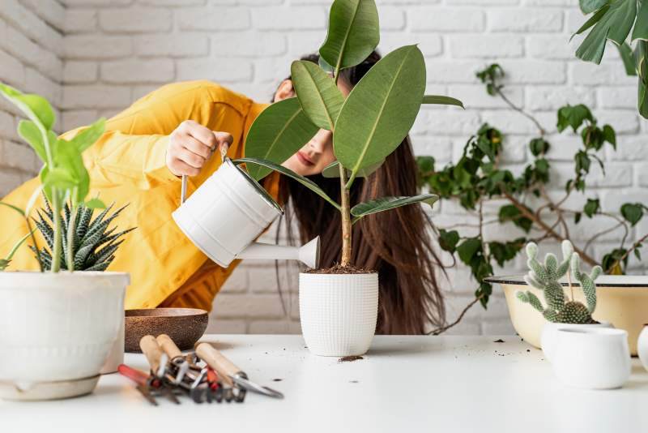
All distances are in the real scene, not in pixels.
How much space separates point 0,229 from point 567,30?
1898 mm

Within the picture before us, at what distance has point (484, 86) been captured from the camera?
2109 millimetres

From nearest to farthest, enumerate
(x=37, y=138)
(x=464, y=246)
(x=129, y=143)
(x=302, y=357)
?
(x=37, y=138), (x=302, y=357), (x=129, y=143), (x=464, y=246)

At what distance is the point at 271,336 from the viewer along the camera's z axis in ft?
3.61

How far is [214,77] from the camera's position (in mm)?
2115

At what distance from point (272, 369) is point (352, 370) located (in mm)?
102

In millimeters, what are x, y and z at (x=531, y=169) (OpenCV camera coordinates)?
(731, -167, 2096)

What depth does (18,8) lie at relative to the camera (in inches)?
70.2

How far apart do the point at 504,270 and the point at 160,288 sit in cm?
125

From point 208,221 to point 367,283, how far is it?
0.24m

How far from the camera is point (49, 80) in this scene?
6.67 feet

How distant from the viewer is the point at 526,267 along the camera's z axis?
2.14m

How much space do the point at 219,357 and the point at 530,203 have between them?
1.69 meters

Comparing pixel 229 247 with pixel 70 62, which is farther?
pixel 70 62

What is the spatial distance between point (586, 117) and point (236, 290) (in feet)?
4.19

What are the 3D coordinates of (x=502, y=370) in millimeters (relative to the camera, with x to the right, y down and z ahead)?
(230, 198, 768)

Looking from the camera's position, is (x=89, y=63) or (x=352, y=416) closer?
(x=352, y=416)

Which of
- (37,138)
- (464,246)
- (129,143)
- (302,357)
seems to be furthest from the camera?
(464,246)

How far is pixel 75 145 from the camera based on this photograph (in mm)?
529

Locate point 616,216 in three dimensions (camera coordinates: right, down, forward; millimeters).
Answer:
(1038, -1, 2111)

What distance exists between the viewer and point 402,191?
160cm

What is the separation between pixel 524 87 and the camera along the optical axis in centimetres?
212

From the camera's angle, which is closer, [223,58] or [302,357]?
[302,357]
